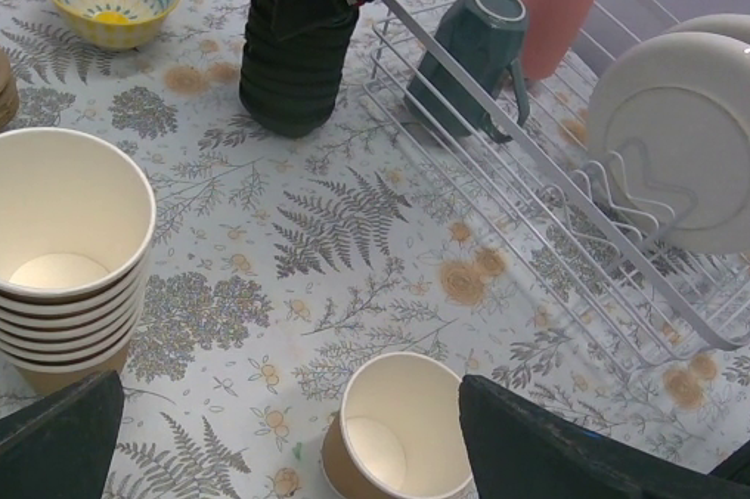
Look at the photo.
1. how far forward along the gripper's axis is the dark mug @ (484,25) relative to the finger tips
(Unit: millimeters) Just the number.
405
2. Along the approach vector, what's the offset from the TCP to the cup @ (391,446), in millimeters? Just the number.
112
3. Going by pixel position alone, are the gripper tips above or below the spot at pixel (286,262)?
below
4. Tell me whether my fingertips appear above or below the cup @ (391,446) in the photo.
above
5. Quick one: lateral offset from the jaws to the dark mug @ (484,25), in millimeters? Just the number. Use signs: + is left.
-156
